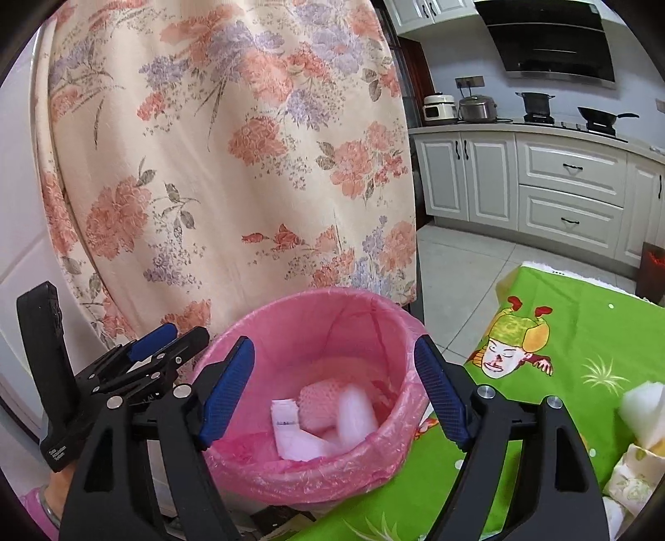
Query: the depth at the pink liner @ [249, 329]?
Result: 31.8 centimetres
Query: From where this photo was taken, how far away is the spot at [503, 383]?
Result: 21.1 centimetres
Query: Find a floral cloth. Give the pixel, then the depth in cm.
Result: [229, 167], 32.7 centimetres
